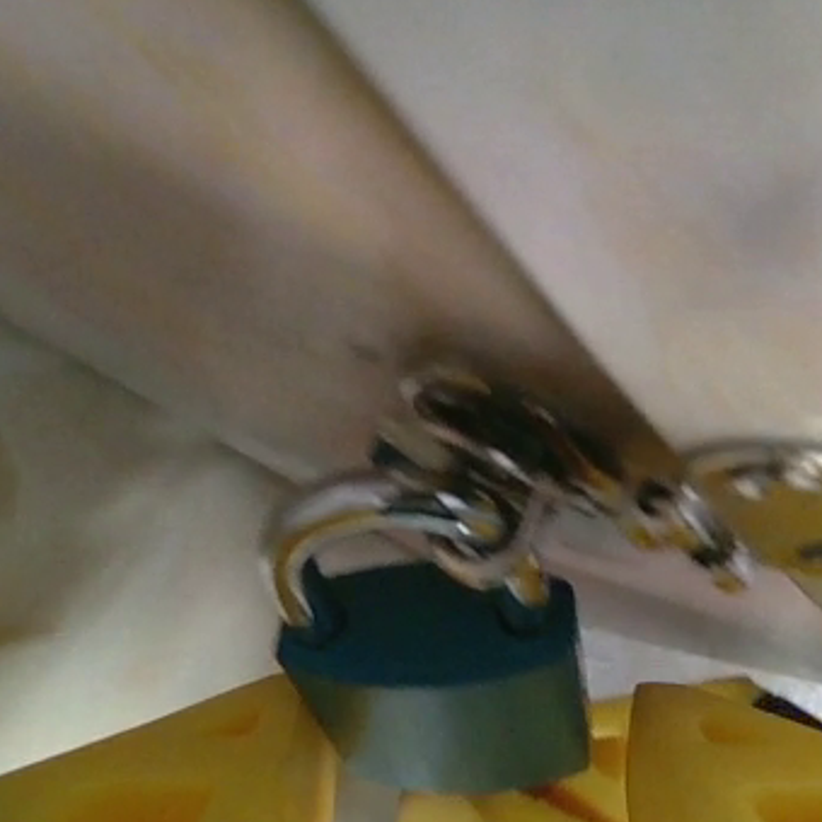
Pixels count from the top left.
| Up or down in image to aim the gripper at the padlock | up |
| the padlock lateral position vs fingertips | 0.4 cm to the left |
